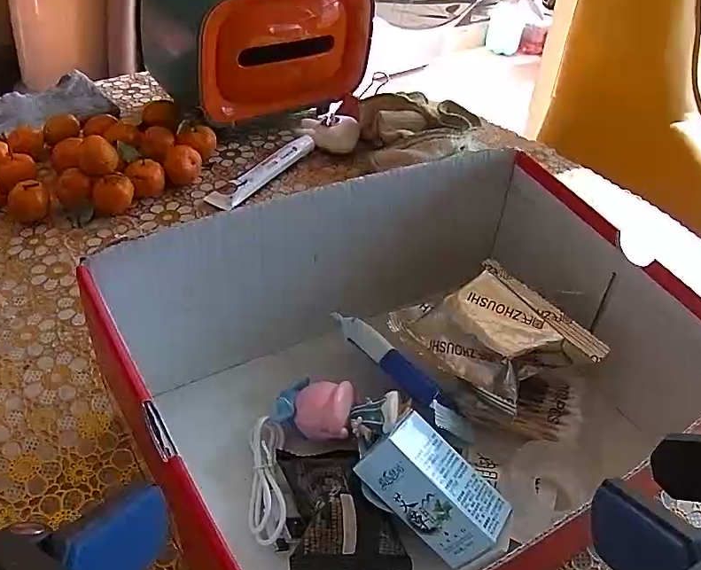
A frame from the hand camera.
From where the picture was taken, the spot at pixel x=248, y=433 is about 36.0 cm away.
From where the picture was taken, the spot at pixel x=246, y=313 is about 37.5 cm away.
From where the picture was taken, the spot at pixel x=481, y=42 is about 240.5 cm away.
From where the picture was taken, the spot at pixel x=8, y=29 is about 155.7 cm away.
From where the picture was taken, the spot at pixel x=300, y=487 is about 31.4 cm away.
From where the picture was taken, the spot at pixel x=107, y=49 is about 155.4 cm away.
